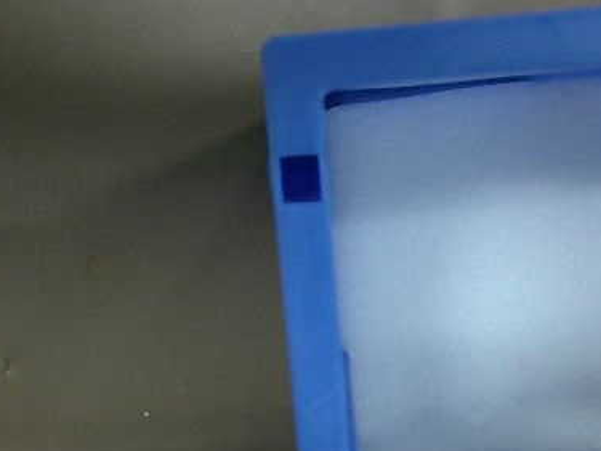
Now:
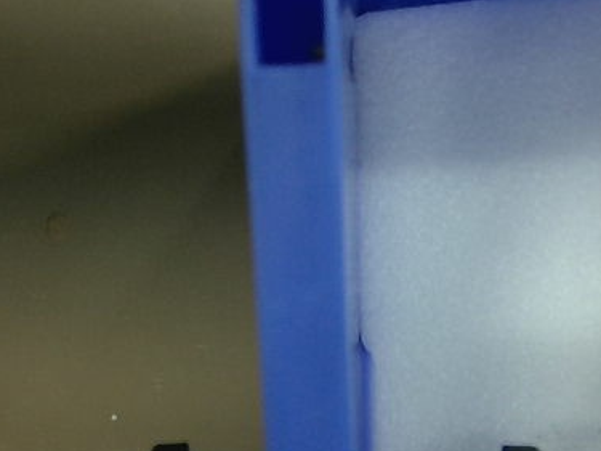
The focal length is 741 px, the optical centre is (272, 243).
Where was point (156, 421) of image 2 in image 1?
[180, 415]
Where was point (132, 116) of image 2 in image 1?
[154, 179]
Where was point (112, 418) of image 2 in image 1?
[145, 414]
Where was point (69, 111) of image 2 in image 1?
[104, 176]
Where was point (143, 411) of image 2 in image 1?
[170, 408]
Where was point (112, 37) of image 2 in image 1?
[137, 119]
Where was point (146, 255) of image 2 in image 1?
[169, 286]
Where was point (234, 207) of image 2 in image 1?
[237, 246]
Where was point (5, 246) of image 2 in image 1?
[55, 283]
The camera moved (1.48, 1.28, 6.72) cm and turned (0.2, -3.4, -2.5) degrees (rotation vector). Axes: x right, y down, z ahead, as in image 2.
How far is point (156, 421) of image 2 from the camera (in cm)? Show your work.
In image 1: (180, 415)
Lens distortion: small
Without the rotation = (180, 415) rotated by (-0.2, 3.4, 2.5) degrees = (217, 414)
Shift in x = 217 - 156 = 61 px
Pixels from centre = 217 - 272 = -55 px
Depth = (focal length * move right - pixels from centre * move ahead) / shift = (741 * 1.48 - (-55) * 6.72) / 61 = (1096.68 - (-369.6)) / 61 = 1466.28 / 61 = 24.0 cm
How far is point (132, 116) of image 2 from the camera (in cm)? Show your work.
In image 1: (154, 179)
Lens distortion: small
Without the rotation = (154, 179) rotated by (-0.2, 3.4, 2.5) degrees = (202, 178)
Shift in x = 202 - 132 = 70 px
Pixels from centre = 202 - 272 = -70 px
Depth = (focal length * move right - pixels from centre * move ahead) / shift = (741 * 1.48 - (-70) * 6.72) / 70 = (1096.68 - (-470.4)) / 70 = 1567.08 / 70 = 22.4 cm
